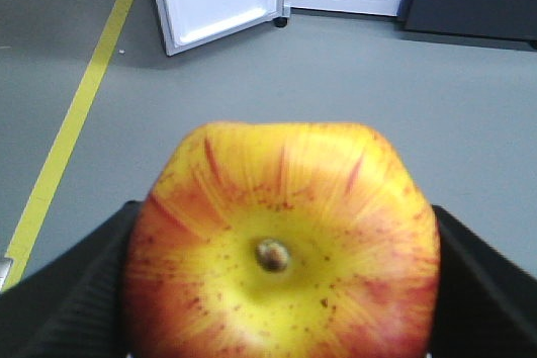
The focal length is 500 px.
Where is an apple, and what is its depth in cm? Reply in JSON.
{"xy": [283, 252], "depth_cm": 9.8}
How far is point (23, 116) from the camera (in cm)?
134.4
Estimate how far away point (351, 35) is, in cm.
157.0
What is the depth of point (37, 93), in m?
1.391
